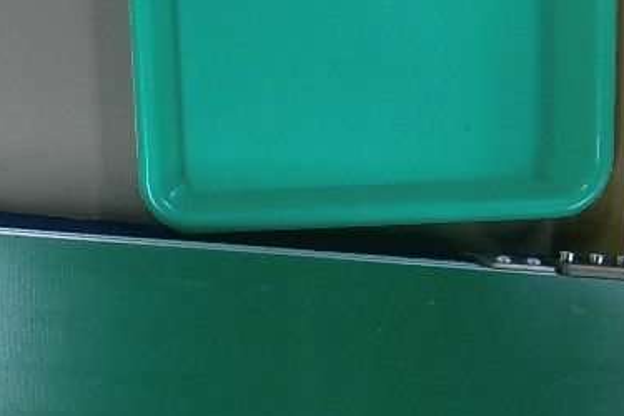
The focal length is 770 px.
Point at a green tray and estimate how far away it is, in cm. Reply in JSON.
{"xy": [371, 44], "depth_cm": 42.3}
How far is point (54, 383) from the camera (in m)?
0.386
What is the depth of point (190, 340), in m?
0.382
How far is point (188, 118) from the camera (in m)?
0.429
